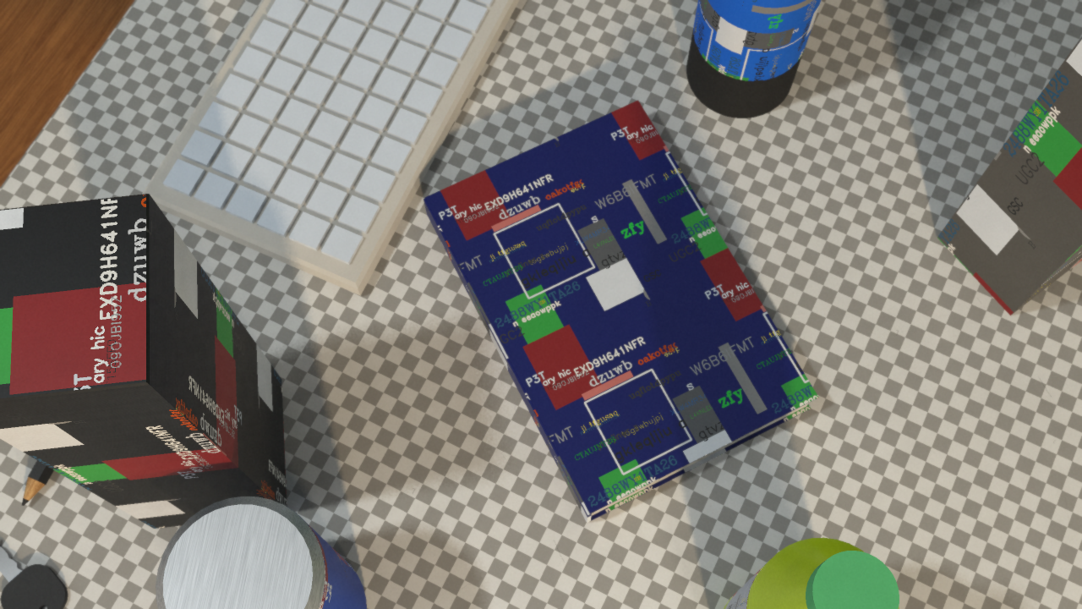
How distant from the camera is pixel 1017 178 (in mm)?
564

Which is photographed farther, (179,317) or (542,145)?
(542,145)

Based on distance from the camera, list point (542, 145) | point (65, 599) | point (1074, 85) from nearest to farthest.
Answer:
point (1074, 85)
point (65, 599)
point (542, 145)

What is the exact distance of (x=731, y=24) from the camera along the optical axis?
606mm

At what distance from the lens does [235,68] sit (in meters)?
0.68

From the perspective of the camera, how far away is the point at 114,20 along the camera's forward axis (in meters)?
1.54

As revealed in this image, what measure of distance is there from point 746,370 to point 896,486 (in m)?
0.09

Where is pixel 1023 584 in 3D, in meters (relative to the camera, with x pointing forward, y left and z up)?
(0.593, -0.231, -0.134)

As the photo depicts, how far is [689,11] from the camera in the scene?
0.71 meters

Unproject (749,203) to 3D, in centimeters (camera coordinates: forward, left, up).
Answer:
(66.5, -11.2, 5.4)

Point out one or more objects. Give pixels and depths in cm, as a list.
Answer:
- box (131,363): 40.5 cm

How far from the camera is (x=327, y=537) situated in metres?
0.60

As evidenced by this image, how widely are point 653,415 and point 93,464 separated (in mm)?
259

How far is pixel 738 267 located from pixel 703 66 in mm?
112

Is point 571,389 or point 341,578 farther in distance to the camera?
point 571,389

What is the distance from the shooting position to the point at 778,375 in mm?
609

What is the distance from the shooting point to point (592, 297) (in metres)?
0.62

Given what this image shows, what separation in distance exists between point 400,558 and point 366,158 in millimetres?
211
